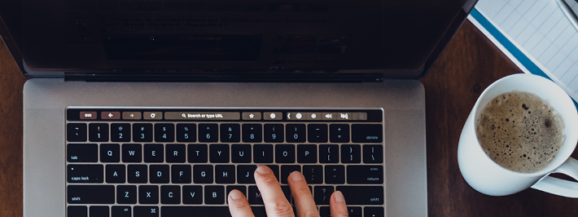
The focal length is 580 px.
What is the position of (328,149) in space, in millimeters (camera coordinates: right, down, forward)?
(51, 54, 777)

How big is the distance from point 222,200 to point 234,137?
8 centimetres

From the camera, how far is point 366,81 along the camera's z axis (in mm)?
794

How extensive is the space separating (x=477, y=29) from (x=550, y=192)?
0.24 m

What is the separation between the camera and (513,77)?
70cm

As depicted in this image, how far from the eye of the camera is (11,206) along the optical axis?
2.49ft

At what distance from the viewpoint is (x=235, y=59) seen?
29.0 inches

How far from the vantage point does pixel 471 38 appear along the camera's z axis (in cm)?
84

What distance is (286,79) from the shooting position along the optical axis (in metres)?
0.78

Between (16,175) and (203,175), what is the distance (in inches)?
10.2

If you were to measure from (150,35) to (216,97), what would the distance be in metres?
0.13

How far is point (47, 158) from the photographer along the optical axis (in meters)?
0.74

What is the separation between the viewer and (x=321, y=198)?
77 cm

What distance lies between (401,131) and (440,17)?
6.9 inches

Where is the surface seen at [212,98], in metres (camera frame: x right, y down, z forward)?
(-0.10, -0.01, 0.77)

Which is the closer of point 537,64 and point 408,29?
point 408,29

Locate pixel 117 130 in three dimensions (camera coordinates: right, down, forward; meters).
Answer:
(-0.23, 0.03, 0.75)

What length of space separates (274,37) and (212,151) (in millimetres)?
175

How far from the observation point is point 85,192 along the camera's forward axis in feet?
2.43

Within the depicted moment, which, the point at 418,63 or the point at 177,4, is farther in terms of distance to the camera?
the point at 418,63
